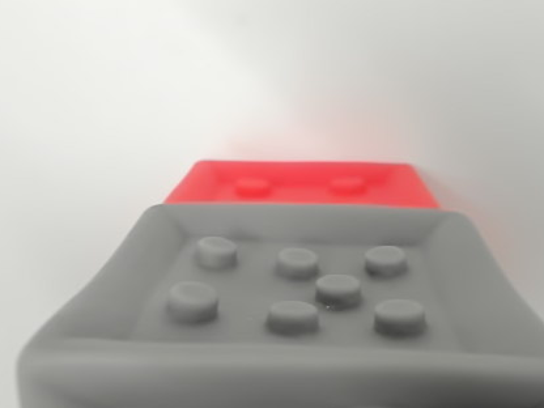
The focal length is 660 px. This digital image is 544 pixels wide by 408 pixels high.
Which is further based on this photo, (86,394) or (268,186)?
(268,186)

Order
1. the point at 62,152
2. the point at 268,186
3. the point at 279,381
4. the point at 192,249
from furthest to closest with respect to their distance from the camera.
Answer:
1. the point at 62,152
2. the point at 268,186
3. the point at 192,249
4. the point at 279,381

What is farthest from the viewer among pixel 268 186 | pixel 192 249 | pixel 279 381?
pixel 268 186

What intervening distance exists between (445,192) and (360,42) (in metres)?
0.043

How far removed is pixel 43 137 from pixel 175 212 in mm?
76

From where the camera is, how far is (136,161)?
16.8 cm

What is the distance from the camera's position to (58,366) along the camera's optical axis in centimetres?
6.7

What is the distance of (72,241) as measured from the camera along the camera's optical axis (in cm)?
17.4

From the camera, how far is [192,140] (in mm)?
165

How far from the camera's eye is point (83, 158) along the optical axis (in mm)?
168

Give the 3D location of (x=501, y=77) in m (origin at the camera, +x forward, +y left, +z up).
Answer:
(0.157, -0.055, 0.030)

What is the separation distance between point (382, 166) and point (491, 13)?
43 millimetres

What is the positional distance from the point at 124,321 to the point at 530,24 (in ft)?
0.401

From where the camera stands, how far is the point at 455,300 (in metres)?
0.082

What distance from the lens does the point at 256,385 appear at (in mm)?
67

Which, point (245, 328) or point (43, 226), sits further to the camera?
point (43, 226)

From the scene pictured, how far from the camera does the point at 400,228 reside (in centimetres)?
10.3

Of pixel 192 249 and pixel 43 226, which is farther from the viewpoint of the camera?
pixel 43 226

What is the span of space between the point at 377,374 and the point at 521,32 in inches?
4.54

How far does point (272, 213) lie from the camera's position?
0.105m

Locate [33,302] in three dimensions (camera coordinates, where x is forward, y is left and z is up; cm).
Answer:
(17.9, 6.3, -2.6)

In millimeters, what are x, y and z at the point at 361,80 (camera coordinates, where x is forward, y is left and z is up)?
(159, -22, 30)

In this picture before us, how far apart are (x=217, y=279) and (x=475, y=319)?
0.034 metres
